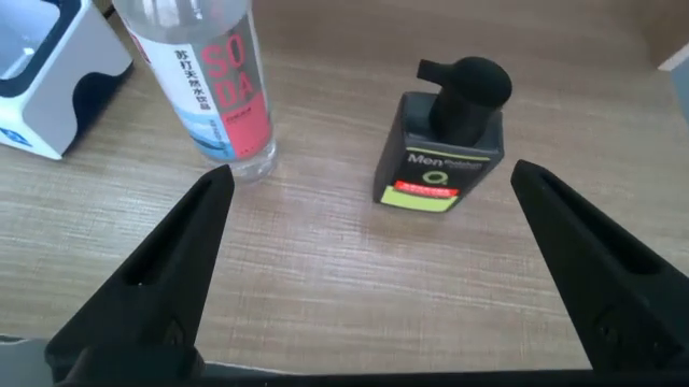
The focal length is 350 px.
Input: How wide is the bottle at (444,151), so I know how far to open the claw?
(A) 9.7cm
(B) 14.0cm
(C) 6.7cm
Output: C
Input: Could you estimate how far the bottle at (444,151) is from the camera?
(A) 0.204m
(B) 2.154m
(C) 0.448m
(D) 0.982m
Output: A
